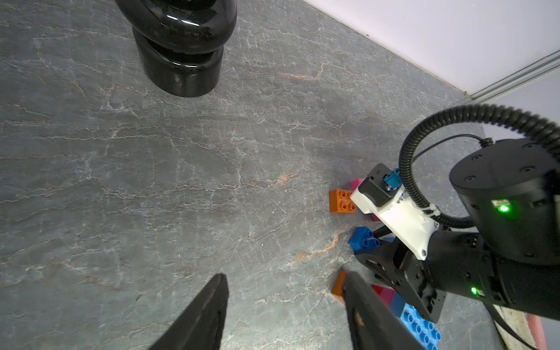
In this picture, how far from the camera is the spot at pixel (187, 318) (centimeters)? 6.6 centimeters.
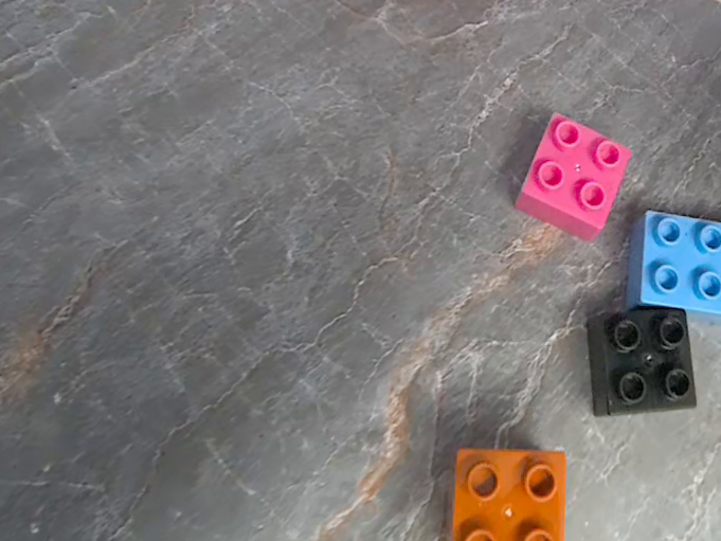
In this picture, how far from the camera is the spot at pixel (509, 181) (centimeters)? 26.3 centimeters.
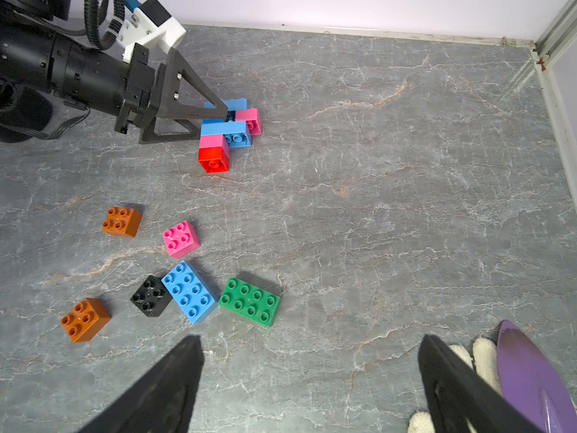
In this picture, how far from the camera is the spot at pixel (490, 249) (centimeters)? 29.8 centimeters.
